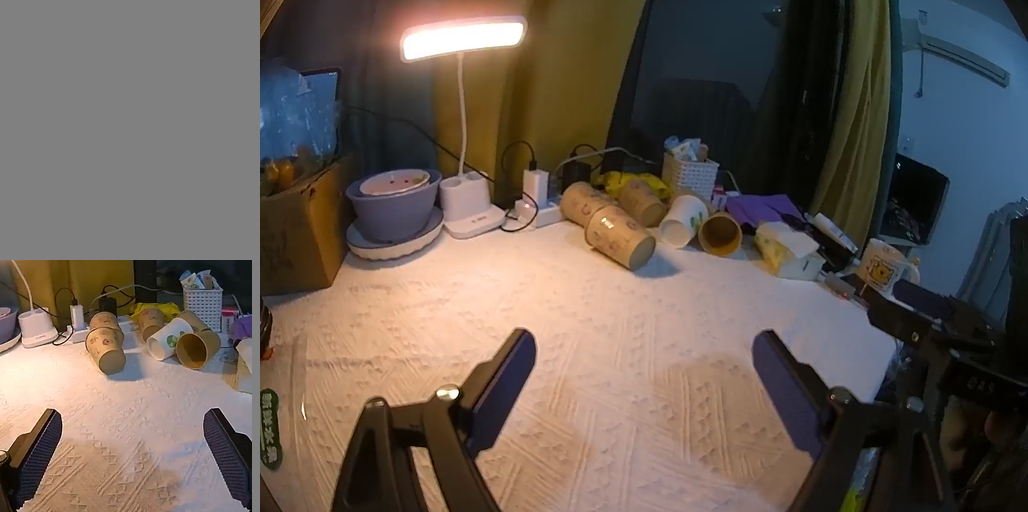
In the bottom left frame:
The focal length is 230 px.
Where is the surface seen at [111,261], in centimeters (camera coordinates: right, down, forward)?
(-4.0, -32.5, 52.9)

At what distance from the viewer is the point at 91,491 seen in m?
0.226

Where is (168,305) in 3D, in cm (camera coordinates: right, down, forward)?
(11.7, -21.9, 58.0)

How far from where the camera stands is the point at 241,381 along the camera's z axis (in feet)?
1.074

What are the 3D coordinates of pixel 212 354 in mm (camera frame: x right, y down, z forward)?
(161, -56, 397)

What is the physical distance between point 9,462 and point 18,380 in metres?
0.386

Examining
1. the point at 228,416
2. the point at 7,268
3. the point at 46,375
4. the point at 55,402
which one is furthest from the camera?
the point at 7,268

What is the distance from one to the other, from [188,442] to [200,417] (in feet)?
0.165

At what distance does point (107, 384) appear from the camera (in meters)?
0.399

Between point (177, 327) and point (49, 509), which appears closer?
point (49, 509)

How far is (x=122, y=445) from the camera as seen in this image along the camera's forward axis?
28.1 cm

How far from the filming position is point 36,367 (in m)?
0.461

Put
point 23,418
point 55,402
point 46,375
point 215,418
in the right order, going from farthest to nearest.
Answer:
point 46,375 → point 55,402 → point 23,418 → point 215,418

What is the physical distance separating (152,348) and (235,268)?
494 millimetres

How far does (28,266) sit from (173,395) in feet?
1.580

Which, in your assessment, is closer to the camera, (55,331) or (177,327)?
(177,327)

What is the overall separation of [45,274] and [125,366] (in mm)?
335

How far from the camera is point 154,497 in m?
0.216

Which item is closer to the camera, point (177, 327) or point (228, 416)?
point (228, 416)

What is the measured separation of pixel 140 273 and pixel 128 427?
1.563ft

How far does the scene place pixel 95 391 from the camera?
1.265 ft

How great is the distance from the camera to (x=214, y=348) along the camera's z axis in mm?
404

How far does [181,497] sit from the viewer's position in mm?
211
